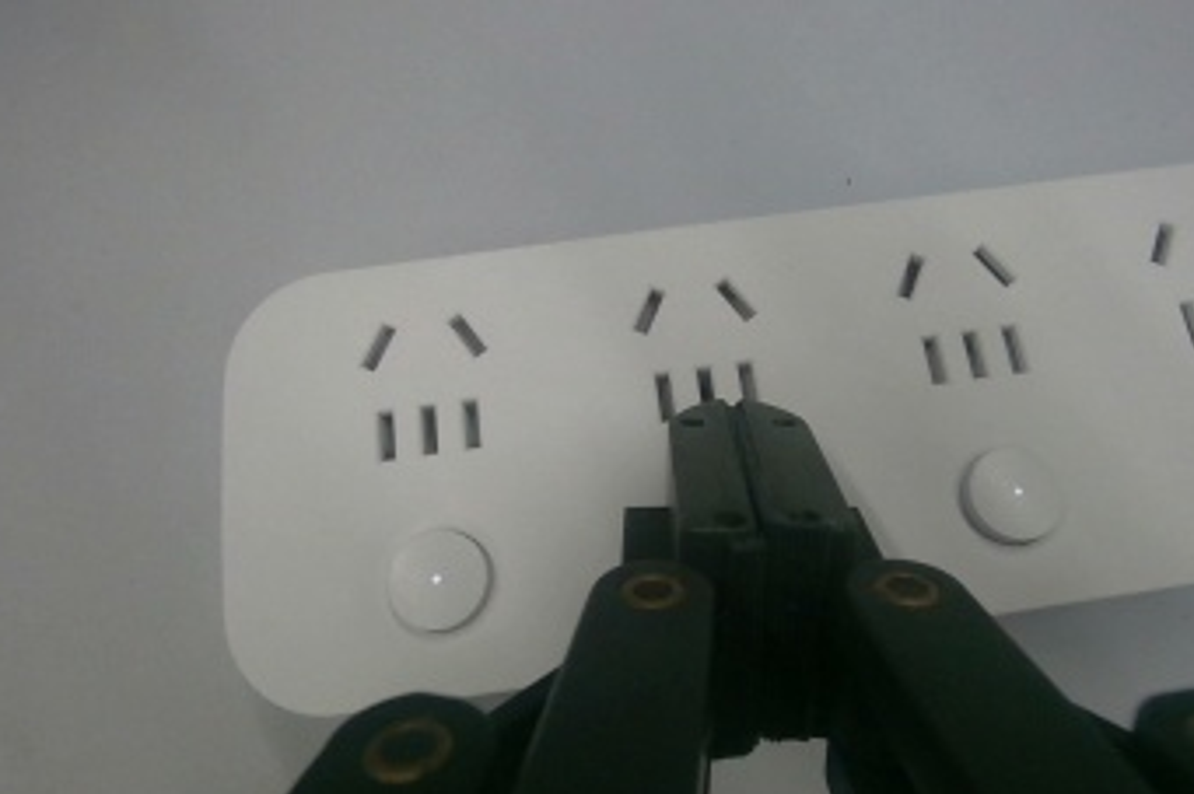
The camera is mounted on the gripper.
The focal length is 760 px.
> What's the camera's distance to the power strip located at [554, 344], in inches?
4.7 inches.
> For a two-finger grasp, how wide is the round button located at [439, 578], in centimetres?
My estimate is 1.4 centimetres.
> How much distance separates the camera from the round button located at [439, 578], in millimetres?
It's roughly 107 millimetres from the lens.
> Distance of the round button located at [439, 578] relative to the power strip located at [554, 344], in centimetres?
approx 3.9 centimetres
